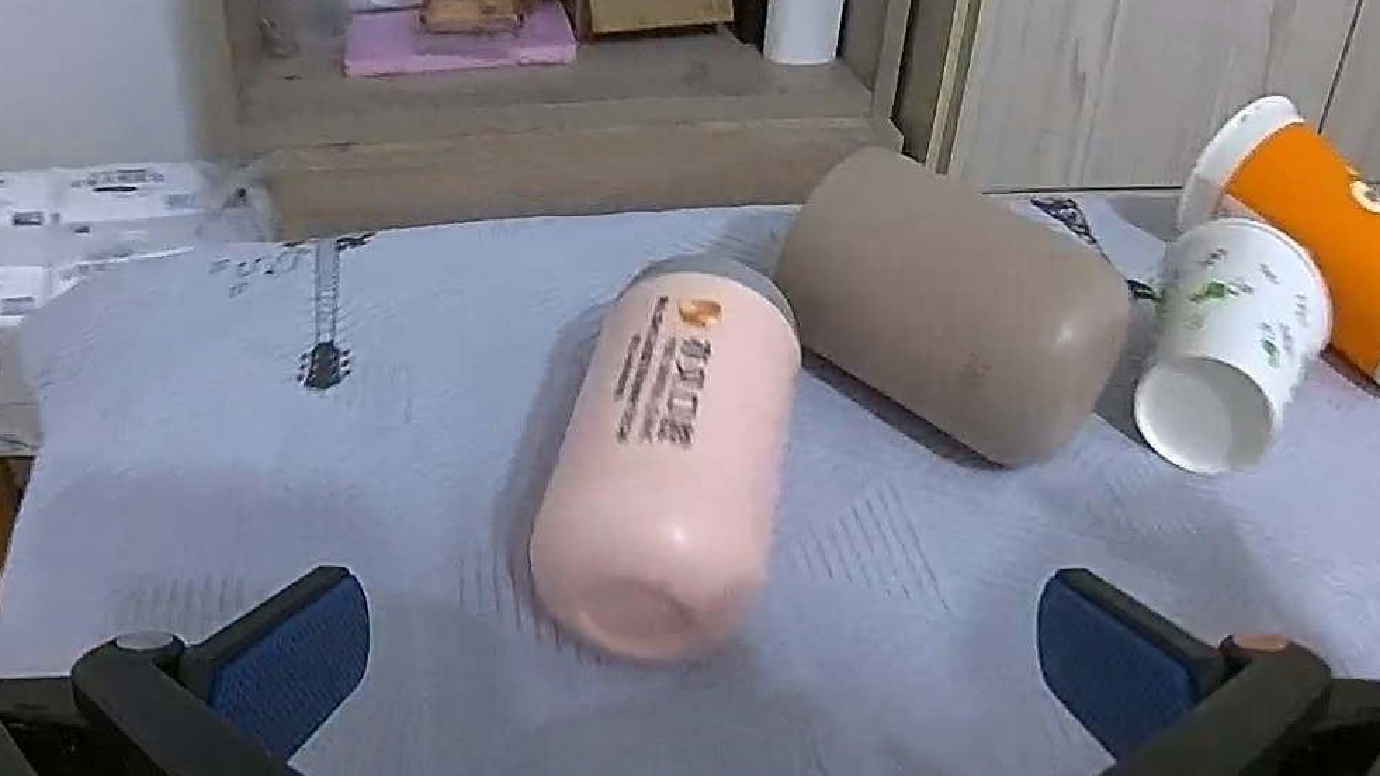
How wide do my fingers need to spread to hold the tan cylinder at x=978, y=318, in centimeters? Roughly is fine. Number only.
7
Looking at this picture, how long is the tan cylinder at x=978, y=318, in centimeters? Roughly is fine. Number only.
11
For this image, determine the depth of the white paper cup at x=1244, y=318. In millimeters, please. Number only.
323
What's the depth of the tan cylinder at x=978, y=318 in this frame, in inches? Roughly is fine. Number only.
12
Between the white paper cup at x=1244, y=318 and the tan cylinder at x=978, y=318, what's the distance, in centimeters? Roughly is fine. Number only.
10
